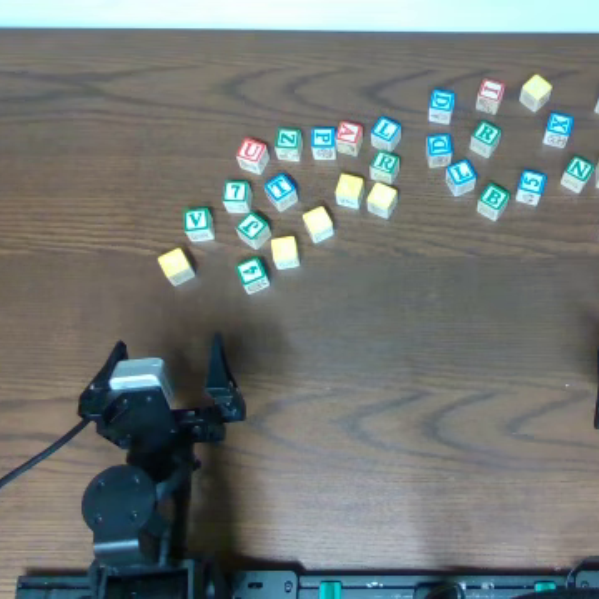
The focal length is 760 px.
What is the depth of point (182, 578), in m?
0.64
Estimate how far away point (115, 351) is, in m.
0.74
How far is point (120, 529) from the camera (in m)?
0.58
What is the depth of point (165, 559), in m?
0.61
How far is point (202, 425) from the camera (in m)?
0.69
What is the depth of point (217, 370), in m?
0.71
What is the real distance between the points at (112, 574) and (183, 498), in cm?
8.3
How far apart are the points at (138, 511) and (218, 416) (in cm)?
16.0
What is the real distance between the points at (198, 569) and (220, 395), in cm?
15.3
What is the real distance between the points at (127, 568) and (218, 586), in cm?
11.4
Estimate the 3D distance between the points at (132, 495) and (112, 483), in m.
0.02
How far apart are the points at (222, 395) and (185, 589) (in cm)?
17.0
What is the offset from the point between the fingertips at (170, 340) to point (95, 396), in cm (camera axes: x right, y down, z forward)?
-5.0, 4.9, -6.0
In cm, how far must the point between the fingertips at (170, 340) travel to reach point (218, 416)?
9.3
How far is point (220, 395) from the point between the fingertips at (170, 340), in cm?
9.6
